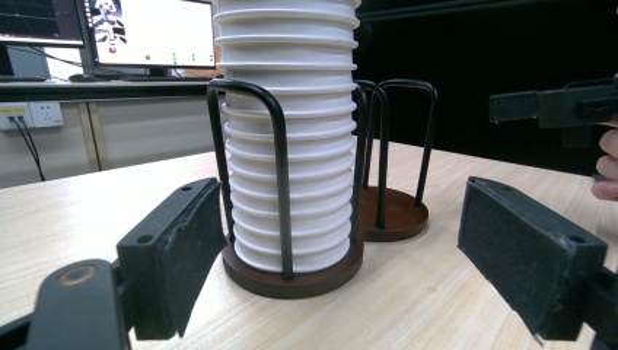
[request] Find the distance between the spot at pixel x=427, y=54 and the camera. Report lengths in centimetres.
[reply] The camera is separated from the spot at pixel x=427, y=54 by 102.6 cm.
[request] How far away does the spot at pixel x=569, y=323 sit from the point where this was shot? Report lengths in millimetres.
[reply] The spot at pixel x=569, y=323 lies at roughly 63 mm from the camera.
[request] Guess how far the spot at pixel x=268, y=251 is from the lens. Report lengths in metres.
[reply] From the viewpoint of this photo, the spot at pixel x=268, y=251 is 0.201 m away.
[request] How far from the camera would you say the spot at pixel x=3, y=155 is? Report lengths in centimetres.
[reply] Seen from the camera, the spot at pixel x=3, y=155 lies at a depth of 110.2 cm.
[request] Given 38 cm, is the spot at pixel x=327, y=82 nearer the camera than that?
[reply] Yes.
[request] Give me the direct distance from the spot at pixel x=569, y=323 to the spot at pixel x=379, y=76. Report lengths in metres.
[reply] The distance separating the spot at pixel x=569, y=323 and the spot at pixel x=379, y=76 is roughly 1.301 m.
